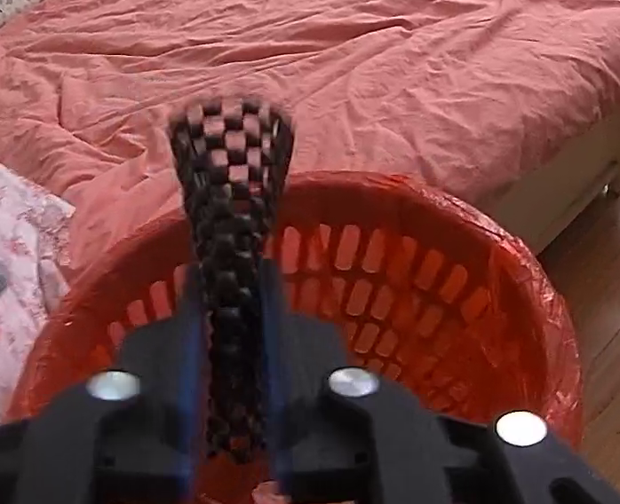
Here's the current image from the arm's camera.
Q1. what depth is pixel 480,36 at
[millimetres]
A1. 806

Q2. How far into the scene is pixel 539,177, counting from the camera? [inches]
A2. 34.5

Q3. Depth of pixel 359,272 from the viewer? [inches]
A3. 14.1

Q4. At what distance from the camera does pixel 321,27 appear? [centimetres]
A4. 98.8

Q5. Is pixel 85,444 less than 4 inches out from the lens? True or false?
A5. True.

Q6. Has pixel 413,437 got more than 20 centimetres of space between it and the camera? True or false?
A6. False.

